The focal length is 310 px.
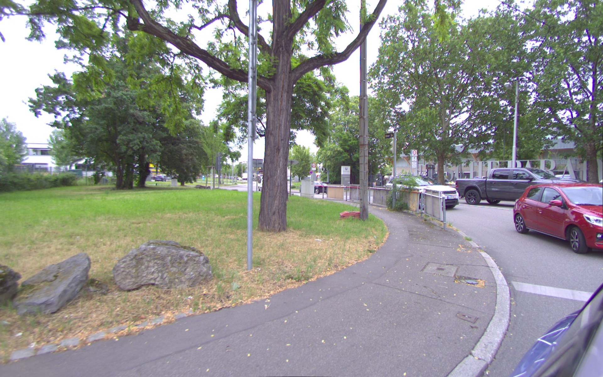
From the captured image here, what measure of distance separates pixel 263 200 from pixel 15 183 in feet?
77.9

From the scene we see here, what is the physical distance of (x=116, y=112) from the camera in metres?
26.4

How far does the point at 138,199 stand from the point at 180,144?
1310 cm

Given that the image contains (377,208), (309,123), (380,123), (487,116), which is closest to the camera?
(377,208)

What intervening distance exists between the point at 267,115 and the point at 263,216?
7.64 ft

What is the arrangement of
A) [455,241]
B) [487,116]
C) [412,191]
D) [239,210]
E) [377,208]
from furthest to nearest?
[487,116], [377,208], [412,191], [239,210], [455,241]

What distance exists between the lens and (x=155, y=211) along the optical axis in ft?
34.4

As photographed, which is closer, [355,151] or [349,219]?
[349,219]

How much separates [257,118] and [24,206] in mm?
12046

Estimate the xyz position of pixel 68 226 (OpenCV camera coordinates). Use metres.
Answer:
(-5.44, 0.94, 7.42)

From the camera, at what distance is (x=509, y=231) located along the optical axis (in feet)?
30.8

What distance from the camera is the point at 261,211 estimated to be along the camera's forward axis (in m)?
7.68

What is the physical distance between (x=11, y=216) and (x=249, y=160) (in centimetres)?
838

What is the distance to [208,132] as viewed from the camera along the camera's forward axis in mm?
28259

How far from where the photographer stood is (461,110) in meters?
36.5

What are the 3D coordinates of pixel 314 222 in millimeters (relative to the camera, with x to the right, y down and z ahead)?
(485, 1049, 9096)

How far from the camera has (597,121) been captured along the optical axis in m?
23.0

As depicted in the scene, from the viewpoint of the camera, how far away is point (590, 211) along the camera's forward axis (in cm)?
670

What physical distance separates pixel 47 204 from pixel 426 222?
14.2 m

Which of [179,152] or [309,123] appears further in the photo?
[179,152]

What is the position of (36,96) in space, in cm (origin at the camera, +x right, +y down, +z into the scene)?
(-1870, -606, 2236)

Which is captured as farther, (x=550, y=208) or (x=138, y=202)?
(x=138, y=202)

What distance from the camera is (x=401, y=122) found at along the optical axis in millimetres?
32228
